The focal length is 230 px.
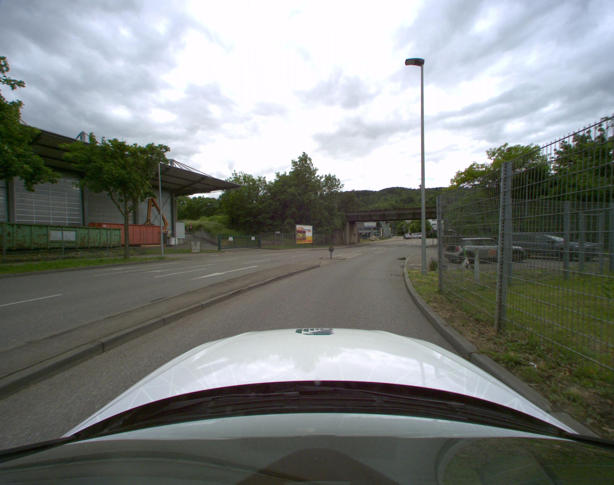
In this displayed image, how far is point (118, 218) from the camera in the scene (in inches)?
1118

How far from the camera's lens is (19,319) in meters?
4.48

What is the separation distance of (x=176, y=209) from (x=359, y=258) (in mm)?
35486

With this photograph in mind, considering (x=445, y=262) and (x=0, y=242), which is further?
(x=0, y=242)

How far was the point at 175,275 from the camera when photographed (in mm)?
10008

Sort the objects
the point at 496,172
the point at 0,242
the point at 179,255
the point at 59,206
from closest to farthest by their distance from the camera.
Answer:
the point at 496,172
the point at 0,242
the point at 179,255
the point at 59,206

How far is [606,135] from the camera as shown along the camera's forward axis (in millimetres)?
2077

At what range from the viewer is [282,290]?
698 centimetres

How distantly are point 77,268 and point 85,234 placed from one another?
765 cm

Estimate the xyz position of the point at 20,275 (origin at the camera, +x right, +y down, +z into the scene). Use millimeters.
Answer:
(-12988, 1502, 10244)

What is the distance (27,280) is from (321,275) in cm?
1177

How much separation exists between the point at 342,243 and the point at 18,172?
3759cm

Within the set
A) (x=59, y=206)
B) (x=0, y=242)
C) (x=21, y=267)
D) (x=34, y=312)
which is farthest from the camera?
(x=59, y=206)

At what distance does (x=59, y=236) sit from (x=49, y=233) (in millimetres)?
556

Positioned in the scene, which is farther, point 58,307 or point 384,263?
point 384,263

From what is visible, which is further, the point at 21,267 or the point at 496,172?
the point at 21,267

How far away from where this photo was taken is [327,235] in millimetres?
39453

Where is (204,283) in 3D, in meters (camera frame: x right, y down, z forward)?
(-3.80, 1.49, 8.19)

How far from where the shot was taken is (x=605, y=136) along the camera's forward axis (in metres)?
2.08

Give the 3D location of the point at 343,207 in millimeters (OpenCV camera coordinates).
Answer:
(7340, -7663, 52235)

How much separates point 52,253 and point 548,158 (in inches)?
955

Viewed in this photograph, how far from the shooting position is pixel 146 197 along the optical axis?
1772 centimetres

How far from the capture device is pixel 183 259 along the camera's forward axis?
59.7ft
